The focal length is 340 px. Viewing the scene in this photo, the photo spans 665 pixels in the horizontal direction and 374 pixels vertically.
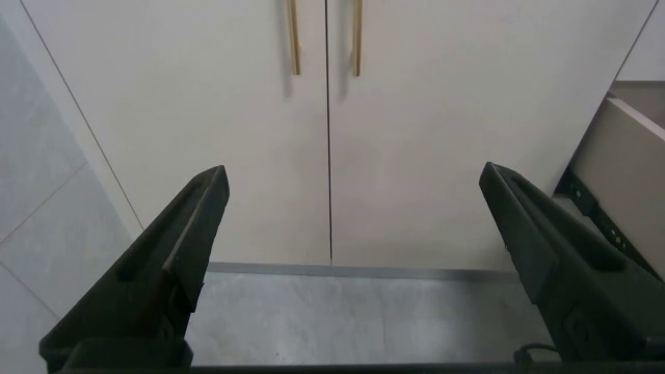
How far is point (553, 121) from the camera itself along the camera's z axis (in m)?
0.54

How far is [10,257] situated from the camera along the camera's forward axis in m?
0.49

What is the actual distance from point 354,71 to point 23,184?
526 mm

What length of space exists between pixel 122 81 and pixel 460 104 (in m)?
0.53

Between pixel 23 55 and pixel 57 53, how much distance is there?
0.05 metres

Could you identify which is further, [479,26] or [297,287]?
[297,287]

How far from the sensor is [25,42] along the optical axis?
48.9cm

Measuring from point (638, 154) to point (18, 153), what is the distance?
2.954ft

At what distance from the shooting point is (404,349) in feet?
2.55

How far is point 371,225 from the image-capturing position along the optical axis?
2.373 ft

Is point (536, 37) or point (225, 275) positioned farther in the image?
point (225, 275)

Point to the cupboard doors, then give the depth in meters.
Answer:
[417, 124], 0.554 meters

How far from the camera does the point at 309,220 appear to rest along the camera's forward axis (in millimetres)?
720

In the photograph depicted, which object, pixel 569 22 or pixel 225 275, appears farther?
pixel 225 275

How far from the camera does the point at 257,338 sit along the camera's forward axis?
0.81 m

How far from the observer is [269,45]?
0.48 meters

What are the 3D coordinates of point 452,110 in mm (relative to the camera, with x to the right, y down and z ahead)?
(194, -131, 534)

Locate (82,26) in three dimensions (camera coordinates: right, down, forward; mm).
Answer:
(-352, -236, 470)
